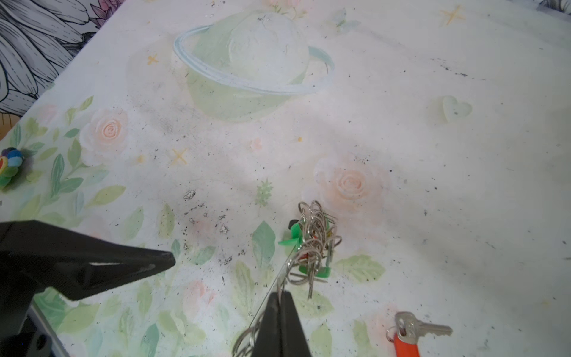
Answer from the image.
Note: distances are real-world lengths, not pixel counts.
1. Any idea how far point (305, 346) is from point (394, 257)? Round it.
0.21 meters
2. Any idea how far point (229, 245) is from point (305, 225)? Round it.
0.10 meters
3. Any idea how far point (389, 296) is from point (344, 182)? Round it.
0.13 meters
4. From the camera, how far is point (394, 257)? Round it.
0.23 meters
